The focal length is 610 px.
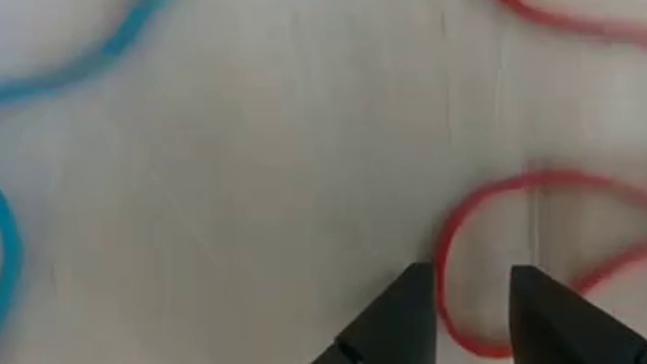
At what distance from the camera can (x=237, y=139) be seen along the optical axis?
0.10 m

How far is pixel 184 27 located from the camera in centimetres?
10.3

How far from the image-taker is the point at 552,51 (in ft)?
0.35

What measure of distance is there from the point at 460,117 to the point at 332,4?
0.095ft

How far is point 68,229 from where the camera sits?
0.345 feet

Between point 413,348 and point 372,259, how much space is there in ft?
0.12

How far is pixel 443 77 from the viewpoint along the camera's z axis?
105 millimetres

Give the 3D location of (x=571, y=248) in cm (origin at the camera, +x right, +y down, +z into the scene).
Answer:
(4.6, 1.2, 10.9)

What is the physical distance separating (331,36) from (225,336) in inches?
2.12

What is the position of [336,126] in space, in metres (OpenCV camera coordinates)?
(0.003, -0.009, 0.105)

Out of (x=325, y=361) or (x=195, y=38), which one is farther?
(x=195, y=38)

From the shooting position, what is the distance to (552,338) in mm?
80

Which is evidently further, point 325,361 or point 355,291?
point 355,291

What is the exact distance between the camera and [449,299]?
108mm

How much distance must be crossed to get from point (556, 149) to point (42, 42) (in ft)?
0.28

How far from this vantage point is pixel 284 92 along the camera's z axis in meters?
0.10

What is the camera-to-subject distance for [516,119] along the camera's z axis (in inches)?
4.19

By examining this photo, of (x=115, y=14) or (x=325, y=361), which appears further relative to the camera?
(x=115, y=14)

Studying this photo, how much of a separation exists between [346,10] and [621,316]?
77 millimetres

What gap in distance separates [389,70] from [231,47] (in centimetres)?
2.6

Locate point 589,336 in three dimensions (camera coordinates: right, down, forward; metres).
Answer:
(0.034, 0.020, 0.073)
